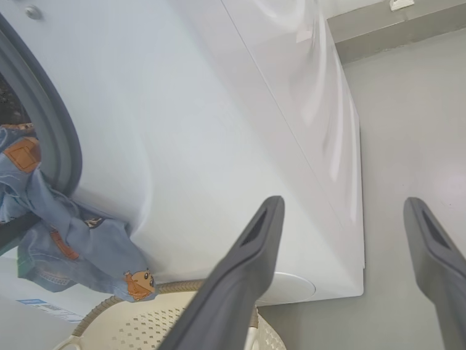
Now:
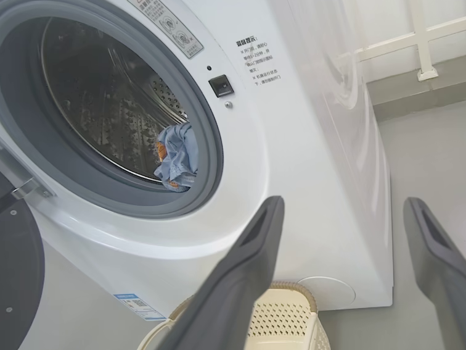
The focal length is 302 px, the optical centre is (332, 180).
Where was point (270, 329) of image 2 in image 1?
hidden
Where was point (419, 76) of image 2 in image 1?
[392, 5]
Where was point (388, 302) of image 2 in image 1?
[358, 292]
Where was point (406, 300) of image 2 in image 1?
[382, 285]
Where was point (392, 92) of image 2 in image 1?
[360, 26]
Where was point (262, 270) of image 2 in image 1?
on the gripper
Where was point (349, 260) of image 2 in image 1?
[300, 250]
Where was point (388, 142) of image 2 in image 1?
[356, 87]
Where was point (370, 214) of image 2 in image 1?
[327, 184]
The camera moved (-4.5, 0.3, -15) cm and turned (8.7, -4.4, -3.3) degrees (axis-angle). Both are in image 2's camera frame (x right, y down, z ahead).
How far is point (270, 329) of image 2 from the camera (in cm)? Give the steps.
In image 1: hidden, so can't triangulate
Estimated depth ≈ 59.7 cm
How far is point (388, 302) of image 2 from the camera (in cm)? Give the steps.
In image 1: (358, 292)
Lens distortion: small
Corrected for the turn = (358, 292) rotated by (-8.7, 4.4, 3.3) degrees = (376, 351)
Parallax in y = 351 − 302 = 49 px
Pixels from centre = 351 − 180 = 171 px
Depth = (focal length × move down − pixels from centre × move ahead) / parallax = (302 × 0.3 − 171 × (-15)) / 49 = (90.6 − (-2565)) / 49 = 2655.6 / 49 = 54.2 cm
